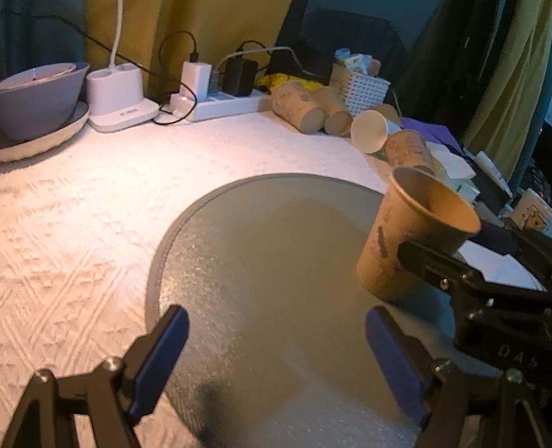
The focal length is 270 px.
- depth from camera for the point at <335, 297>
- 183mm
- Next: depth of the point at <104, 87> minus depth of the point at <128, 428>.
- 241mm
- closer one? the point at <360, 287> / the point at <241, 308>
- the point at <241, 308>
- If you measured straight from the point at <104, 87> to the point at <245, 185> with a ruler, what would you get?
- 259mm
- The point at <245, 185> is how far from the camera?
- 265mm
- distance from camera to the point at <342, 377>?
- 137mm
